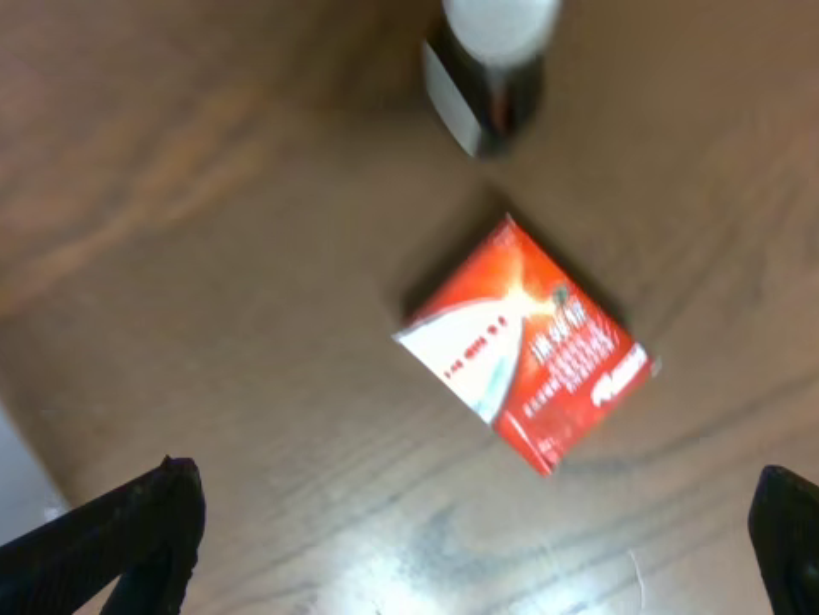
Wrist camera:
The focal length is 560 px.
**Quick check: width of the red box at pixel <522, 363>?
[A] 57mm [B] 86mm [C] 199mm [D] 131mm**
[B]

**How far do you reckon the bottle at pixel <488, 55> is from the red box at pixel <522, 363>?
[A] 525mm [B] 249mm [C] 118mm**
[C]

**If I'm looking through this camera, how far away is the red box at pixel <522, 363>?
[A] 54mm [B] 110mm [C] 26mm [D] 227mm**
[D]

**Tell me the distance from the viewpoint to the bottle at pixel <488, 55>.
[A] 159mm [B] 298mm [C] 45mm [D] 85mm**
[A]

